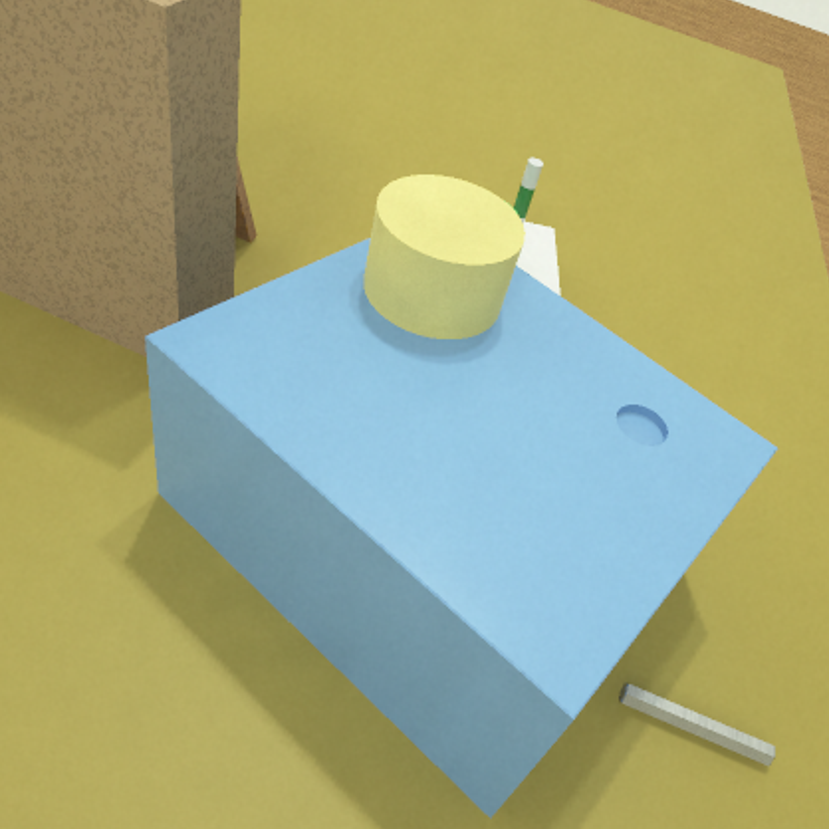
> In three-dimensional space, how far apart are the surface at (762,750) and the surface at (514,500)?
around 12.8 centimetres
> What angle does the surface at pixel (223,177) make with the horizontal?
around 90°
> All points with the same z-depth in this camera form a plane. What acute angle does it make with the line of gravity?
around 46°
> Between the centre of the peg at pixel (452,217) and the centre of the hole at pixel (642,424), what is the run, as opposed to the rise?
around 8.3 centimetres
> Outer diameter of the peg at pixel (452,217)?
around 4.7 centimetres
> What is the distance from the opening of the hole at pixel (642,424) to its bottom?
around 0.4 centimetres
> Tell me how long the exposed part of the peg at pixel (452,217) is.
around 3.0 centimetres
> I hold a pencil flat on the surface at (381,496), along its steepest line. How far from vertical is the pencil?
around 90°
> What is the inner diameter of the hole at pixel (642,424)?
around 1.7 centimetres
